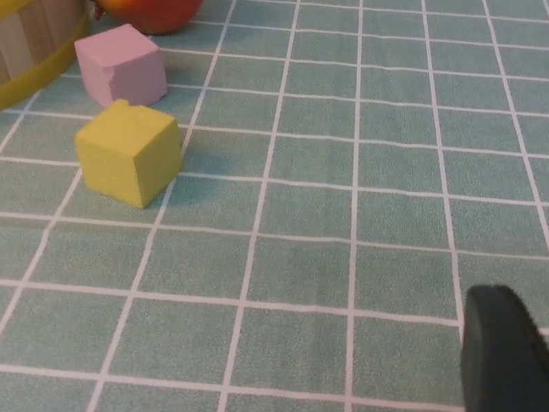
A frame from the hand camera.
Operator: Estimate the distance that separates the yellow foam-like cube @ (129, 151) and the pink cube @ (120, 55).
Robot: ~8.4 centimeters
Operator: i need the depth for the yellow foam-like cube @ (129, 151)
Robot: ~28.9 centimeters
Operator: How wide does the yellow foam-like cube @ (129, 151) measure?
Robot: ~5.3 centimeters
